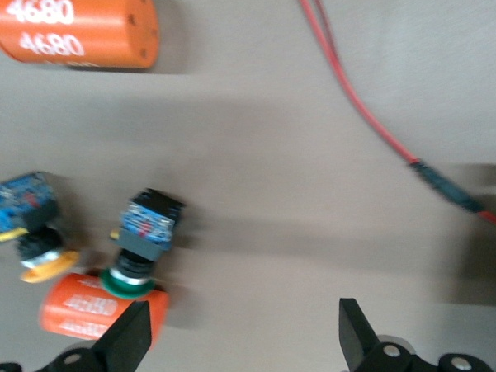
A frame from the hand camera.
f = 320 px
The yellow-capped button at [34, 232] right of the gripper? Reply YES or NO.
NO

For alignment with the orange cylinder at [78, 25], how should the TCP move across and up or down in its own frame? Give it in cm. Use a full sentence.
The sideways and vertical offset from the gripper's axis to the orange cylinder at [78, 25] is 9.2 cm to the left and 14.8 cm up.

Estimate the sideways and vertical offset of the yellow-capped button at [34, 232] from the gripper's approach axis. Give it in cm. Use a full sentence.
In the gripper's own frame, pointing the fingers straight at the yellow-capped button at [34, 232] calls for a shift of 16.4 cm to the left and 2.1 cm up.

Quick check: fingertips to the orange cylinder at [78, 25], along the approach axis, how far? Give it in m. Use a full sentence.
Along the tool axis, the orange cylinder at [78, 25] sits beyond the tool tip by 0.021 m.

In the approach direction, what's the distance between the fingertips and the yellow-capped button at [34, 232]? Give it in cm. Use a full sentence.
The gripper's remaining advance to be level with the yellow-capped button at [34, 232] is 7.5 cm.

